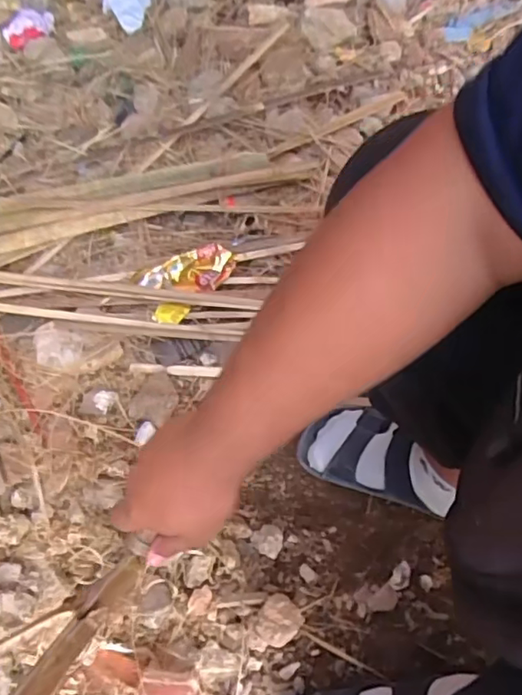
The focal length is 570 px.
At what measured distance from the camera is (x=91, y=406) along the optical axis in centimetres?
75.1

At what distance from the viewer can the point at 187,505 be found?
0.40 metres

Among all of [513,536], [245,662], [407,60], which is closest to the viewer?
[513,536]

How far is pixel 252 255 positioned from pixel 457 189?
0.58 m

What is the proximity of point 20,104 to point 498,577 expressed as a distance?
1066 mm

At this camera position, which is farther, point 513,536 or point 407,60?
point 407,60

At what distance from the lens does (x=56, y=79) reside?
1038mm

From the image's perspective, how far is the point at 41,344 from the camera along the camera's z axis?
2.480ft

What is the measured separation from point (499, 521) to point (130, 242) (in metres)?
0.71

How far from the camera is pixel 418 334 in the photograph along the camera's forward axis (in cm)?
32.5

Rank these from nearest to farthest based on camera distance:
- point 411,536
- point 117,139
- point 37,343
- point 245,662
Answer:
point 245,662 → point 411,536 → point 37,343 → point 117,139

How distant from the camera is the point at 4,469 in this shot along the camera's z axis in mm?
660

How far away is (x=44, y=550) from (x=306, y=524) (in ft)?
1.02

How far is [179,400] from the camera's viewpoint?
762mm

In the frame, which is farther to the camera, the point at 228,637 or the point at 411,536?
the point at 411,536

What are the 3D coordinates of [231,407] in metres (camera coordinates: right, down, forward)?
(-0.019, 0.039, 0.354)

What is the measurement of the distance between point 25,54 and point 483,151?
3.391 feet

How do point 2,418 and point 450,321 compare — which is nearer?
point 450,321

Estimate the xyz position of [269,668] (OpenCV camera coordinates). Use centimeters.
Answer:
(0.9, 35.1, 59.6)

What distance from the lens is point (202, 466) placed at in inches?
14.95

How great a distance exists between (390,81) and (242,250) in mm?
442

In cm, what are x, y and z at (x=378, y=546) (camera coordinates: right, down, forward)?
(13.9, 23.9, 66.7)

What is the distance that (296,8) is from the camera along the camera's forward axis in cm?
110.2
